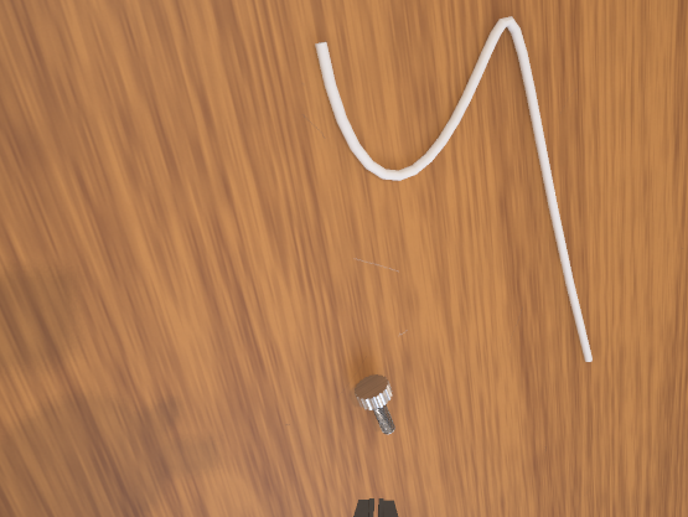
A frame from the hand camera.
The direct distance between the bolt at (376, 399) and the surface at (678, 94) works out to 13.2 inches.
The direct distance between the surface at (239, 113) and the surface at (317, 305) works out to 5.0 inches.
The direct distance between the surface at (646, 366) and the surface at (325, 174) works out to 14.8 inches.
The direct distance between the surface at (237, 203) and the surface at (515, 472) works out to 13.4 inches.
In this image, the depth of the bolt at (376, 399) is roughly 15.8 inches.
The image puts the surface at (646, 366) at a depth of 21.8 inches.
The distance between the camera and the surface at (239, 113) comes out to 13.1 inches.
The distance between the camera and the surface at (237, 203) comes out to 13.7 inches.
